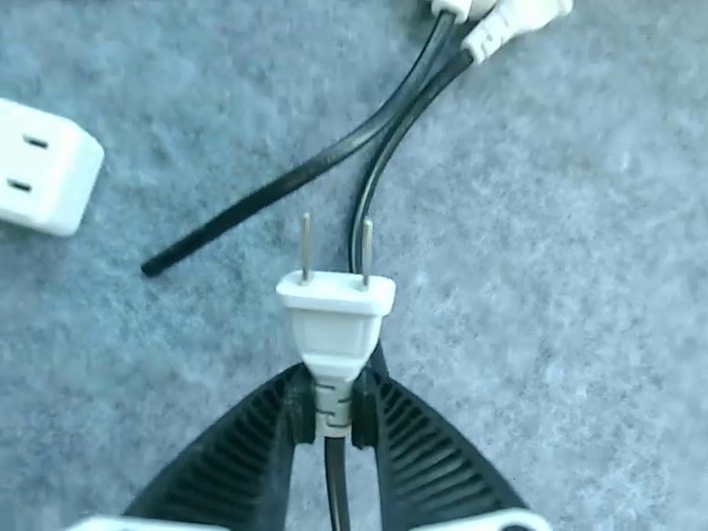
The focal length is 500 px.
Query: Which one is closer up, pixel (561,65) or the white two-prong plug at (334,309)? Answer in a sentence.
Result: Checking pixel (561,65) against the white two-prong plug at (334,309), the one with less depth is the white two-prong plug at (334,309).
Query: How far apart are the white two-prong plug at (334,309) and pixel (297,424) in real space, point to point in inches? Answer in a sentence.
Result: From the white two-prong plug at (334,309) to pixel (297,424) it is 1.1 in.
Query: Could you estimate how far pixel (258,80) is from the camera in inches? Answer in a sentence.
Result: The photo places pixel (258,80) at a depth of 5.4 in.
Query: Estimate how far from the lens pixel (297,424) is. Measure in inches. Answer in a sentence.
Result: From the lens, pixel (297,424) is about 4.2 in away.
